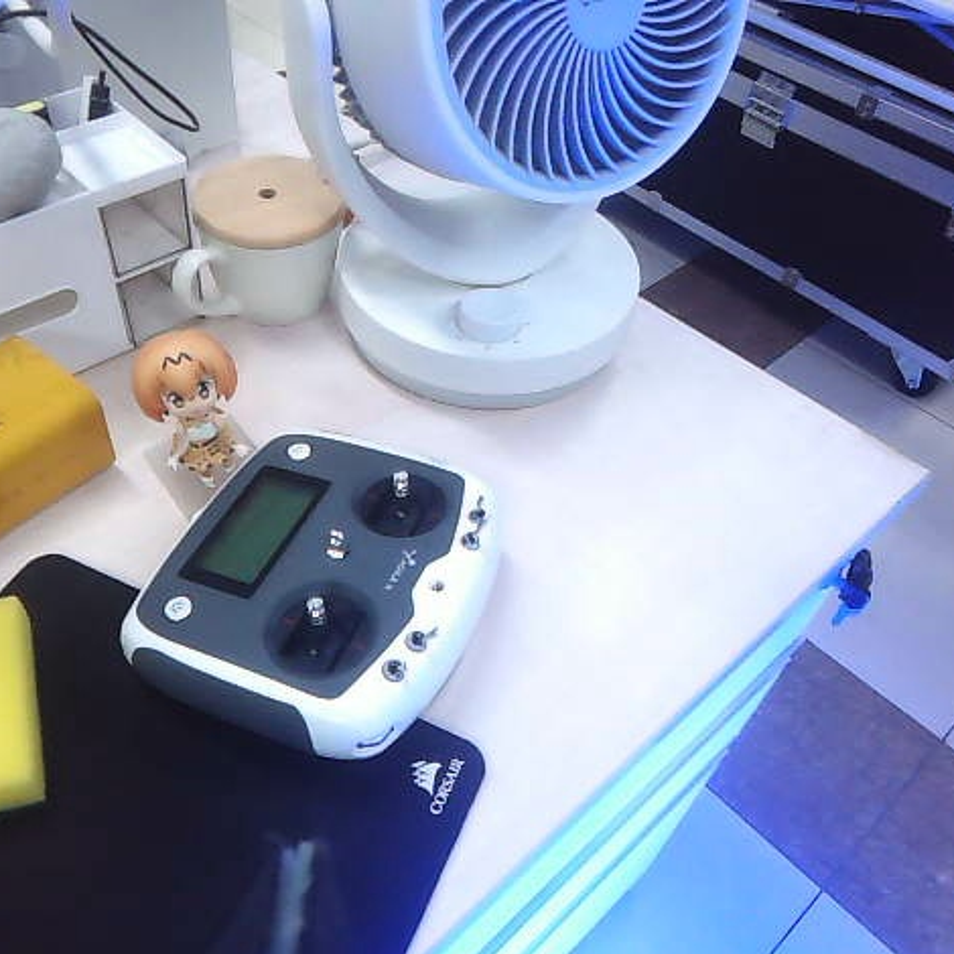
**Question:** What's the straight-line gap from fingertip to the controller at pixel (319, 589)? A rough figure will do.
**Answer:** 348 mm

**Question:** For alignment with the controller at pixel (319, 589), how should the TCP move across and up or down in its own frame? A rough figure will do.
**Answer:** left: 25 mm / down: 177 mm

